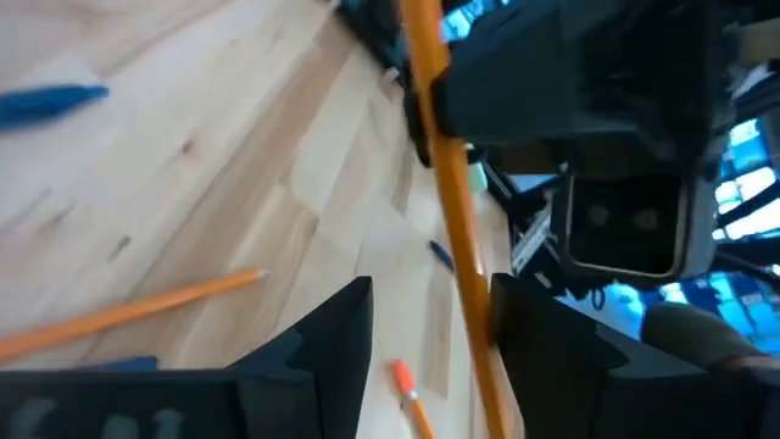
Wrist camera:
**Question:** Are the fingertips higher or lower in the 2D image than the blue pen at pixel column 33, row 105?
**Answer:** lower

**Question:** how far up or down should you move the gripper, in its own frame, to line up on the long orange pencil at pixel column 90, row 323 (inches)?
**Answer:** down 1.6in

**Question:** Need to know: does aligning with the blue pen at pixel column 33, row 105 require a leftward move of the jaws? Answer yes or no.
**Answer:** yes

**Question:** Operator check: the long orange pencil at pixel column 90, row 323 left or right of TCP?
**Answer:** left

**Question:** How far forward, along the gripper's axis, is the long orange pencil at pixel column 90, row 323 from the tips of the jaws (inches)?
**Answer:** around 1.7in

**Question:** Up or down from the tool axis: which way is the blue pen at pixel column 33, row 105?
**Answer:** up

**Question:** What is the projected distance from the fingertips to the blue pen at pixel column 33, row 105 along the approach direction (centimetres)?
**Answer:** around 8.9cm

